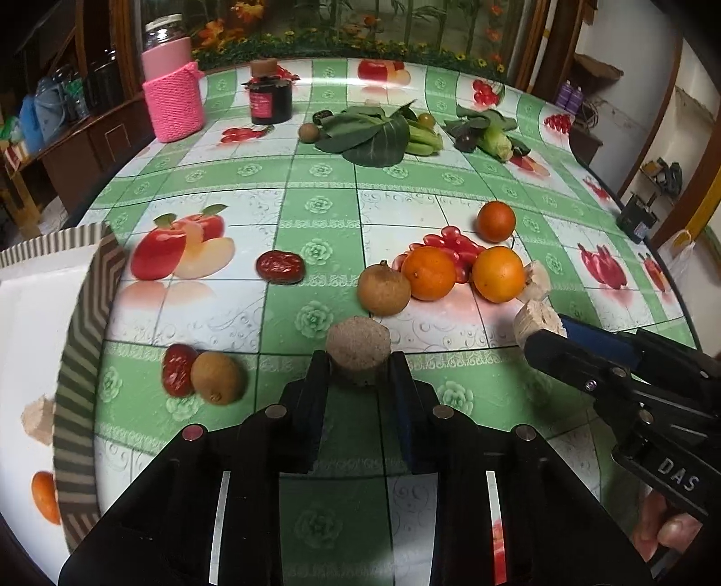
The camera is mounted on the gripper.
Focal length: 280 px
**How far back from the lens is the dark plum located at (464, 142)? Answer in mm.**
286

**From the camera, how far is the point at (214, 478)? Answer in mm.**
60

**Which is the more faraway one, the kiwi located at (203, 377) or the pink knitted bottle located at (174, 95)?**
pink knitted bottle

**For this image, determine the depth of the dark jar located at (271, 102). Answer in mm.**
271

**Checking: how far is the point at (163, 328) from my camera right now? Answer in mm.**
132

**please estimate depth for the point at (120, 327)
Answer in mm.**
127

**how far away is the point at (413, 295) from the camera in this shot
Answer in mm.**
154

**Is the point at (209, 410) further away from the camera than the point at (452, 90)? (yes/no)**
no

